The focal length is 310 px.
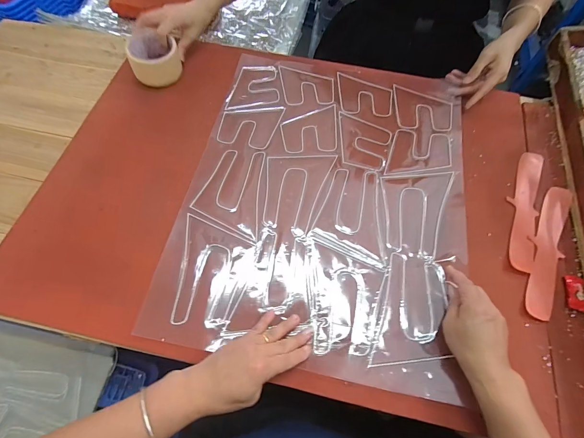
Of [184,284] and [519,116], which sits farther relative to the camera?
[519,116]

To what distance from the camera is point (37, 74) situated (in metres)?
0.63

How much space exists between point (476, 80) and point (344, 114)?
25.7 centimetres

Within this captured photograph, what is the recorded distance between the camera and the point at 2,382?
63.5cm

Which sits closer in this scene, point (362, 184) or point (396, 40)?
point (362, 184)

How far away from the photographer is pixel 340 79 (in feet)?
2.00

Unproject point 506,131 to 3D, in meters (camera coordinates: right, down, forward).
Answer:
(0.393, -0.162, 0.563)

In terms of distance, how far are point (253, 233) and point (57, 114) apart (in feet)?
1.46

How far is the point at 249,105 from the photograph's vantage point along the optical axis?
583 mm

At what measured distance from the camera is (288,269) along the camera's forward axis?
0.45m

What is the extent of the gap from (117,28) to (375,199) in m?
0.78

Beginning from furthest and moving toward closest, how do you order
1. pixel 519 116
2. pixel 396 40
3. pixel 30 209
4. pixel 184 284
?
pixel 396 40, pixel 519 116, pixel 30 209, pixel 184 284

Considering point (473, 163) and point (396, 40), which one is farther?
point (396, 40)

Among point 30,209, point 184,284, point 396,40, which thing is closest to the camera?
point 184,284

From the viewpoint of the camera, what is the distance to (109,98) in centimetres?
59.2

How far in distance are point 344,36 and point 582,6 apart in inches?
41.06

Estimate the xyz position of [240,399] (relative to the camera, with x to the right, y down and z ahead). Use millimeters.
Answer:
(-55, 194, 329)

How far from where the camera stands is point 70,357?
0.63 metres

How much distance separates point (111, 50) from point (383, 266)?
27.40 inches

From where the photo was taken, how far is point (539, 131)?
565 millimetres

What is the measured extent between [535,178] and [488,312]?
0.30m

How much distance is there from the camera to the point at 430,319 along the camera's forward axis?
417mm

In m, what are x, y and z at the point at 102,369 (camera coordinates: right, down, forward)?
(-0.392, 0.312, 0.636)
